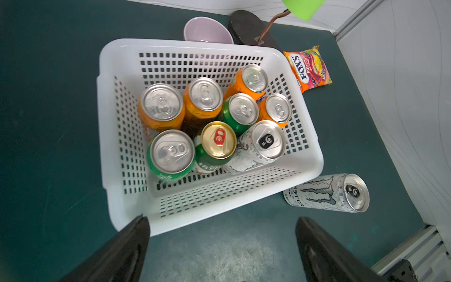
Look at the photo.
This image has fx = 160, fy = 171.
**Question:** From the camera's view, to which side is the gripper displaced from the silver-white can @ (265, 142), left or right?
**Answer:** left

**Question:** Going to the silver-white can @ (265, 142) and then back again, does the gripper move rightward first, in the camera's view?
**Answer:** yes

